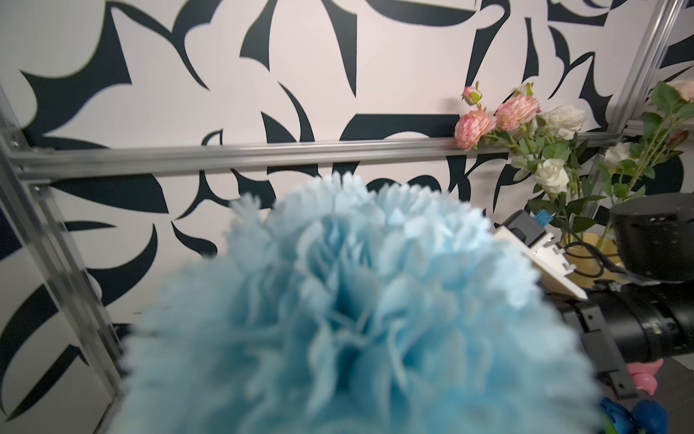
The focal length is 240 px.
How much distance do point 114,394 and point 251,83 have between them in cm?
60.0

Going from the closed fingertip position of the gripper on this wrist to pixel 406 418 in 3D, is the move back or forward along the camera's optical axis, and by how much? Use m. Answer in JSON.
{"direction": "back", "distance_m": 0.047}

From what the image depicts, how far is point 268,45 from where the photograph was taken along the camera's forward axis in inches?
14.52

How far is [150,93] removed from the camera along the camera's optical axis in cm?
34.9

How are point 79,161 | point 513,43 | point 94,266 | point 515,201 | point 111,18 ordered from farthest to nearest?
1. point 515,201
2. point 513,43
3. point 94,266
4. point 79,161
5. point 111,18

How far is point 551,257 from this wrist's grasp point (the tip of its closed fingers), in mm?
244

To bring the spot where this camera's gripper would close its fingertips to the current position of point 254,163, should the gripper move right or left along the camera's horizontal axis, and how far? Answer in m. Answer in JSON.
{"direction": "left", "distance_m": 0.164}

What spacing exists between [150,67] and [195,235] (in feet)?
0.83

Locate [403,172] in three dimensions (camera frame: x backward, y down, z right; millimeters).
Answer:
(-523, -74, 107)

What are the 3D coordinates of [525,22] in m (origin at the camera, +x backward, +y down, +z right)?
(-0.471, -0.339, 0.334)

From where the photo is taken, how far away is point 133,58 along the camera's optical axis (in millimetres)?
330

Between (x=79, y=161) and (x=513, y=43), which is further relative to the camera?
(x=513, y=43)

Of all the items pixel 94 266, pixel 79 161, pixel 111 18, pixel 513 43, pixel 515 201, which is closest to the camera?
pixel 111 18

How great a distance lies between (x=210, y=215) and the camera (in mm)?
435

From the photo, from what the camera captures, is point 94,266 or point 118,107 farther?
point 94,266

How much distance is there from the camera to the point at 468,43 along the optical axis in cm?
45.6

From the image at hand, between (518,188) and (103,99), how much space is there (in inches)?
33.26

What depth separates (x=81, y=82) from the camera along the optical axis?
1.062 ft

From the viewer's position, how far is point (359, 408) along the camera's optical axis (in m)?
0.05

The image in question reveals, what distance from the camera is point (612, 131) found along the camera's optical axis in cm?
63.5

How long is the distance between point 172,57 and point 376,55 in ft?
1.02

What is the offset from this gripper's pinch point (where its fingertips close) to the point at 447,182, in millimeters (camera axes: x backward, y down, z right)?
(-472, -108, 219)

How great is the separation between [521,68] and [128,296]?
87.5 cm

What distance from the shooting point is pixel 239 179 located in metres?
0.43

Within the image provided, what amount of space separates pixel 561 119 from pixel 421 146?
0.961 feet

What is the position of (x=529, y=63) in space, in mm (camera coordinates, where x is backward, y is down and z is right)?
(-508, -285, 369)
